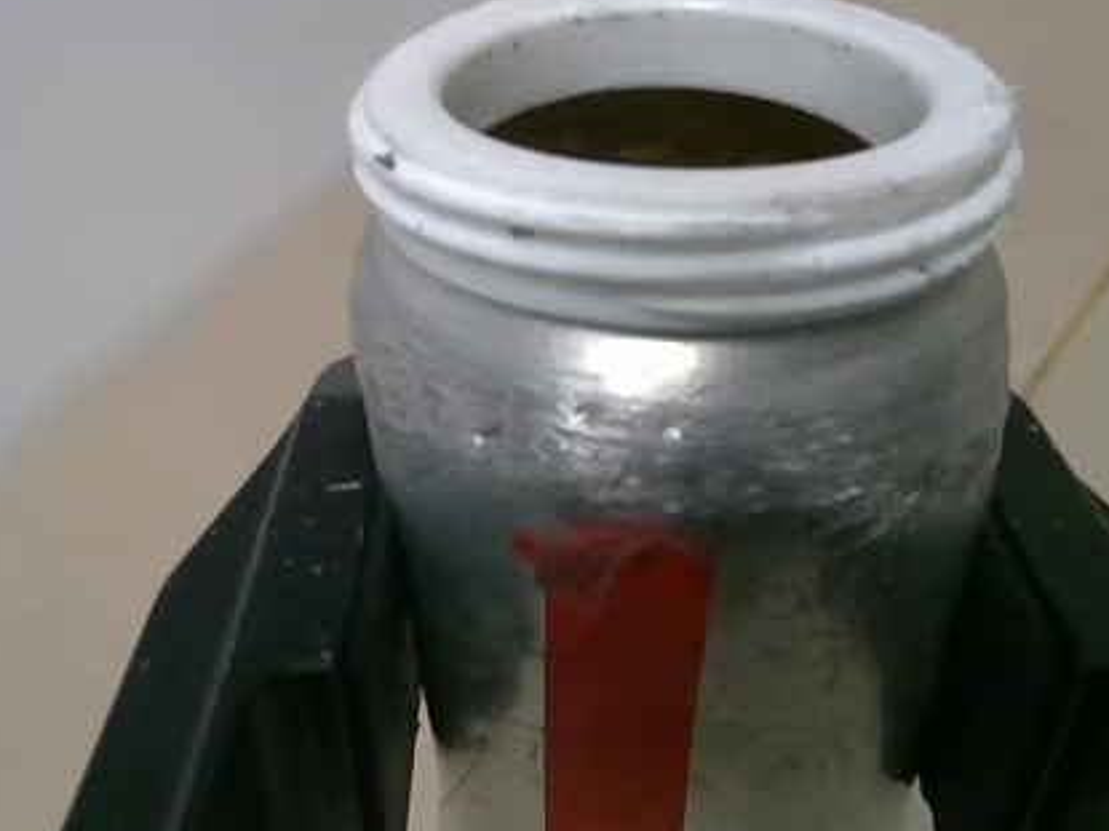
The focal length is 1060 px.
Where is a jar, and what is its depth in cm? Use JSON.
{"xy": [680, 338], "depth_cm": 5.5}
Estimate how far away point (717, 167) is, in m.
0.075
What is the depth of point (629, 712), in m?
0.063
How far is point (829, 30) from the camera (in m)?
0.069
